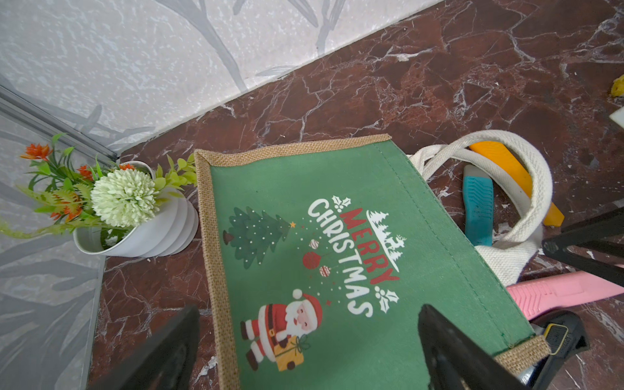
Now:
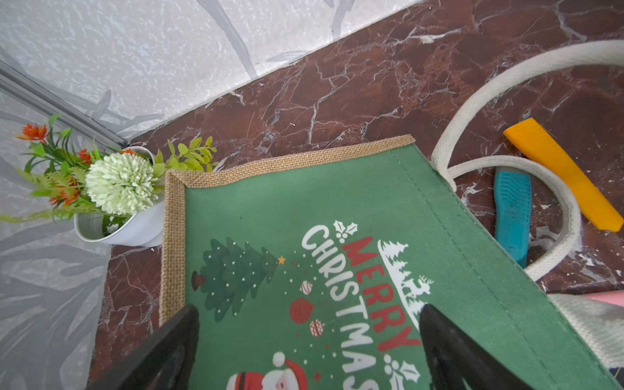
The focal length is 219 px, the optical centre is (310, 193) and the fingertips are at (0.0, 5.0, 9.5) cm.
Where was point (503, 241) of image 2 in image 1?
[472, 237]
